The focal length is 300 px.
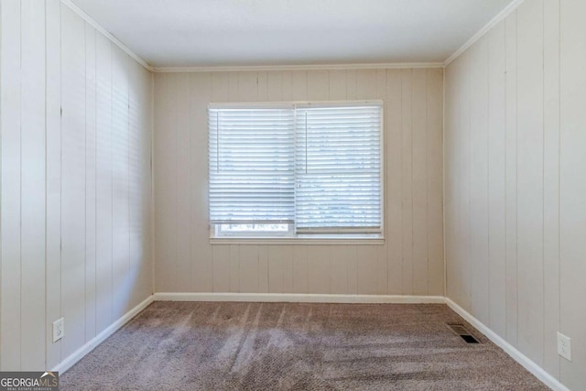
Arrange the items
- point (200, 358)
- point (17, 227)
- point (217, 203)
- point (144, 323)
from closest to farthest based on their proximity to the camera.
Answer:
point (17, 227) → point (200, 358) → point (144, 323) → point (217, 203)

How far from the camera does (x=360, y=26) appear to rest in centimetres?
244

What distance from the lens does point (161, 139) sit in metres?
3.32

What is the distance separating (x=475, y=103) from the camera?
2633 mm

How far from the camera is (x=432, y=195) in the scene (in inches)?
127

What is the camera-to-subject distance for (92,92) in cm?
237

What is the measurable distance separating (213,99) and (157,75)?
0.69m

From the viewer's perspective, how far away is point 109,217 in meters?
2.58

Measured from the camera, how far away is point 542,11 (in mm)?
1887

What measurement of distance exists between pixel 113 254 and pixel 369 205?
250 cm

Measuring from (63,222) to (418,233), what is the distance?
10.3 feet

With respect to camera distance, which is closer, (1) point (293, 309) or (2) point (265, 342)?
(2) point (265, 342)

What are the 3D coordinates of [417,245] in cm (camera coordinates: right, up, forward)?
(133, -54, 323)

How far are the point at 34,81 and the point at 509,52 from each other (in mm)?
3184

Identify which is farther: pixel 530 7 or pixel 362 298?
pixel 362 298

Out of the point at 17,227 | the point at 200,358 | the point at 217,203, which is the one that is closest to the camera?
the point at 17,227

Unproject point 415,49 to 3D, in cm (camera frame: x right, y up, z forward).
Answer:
(116, 139, 288)

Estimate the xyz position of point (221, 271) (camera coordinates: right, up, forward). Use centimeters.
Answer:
(-79, -83, 332)

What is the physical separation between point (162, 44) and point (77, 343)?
2548 millimetres

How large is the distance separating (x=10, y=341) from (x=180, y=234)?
173 cm

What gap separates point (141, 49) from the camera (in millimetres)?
2879

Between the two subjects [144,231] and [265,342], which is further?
[144,231]

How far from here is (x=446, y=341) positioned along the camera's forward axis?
2.43 meters
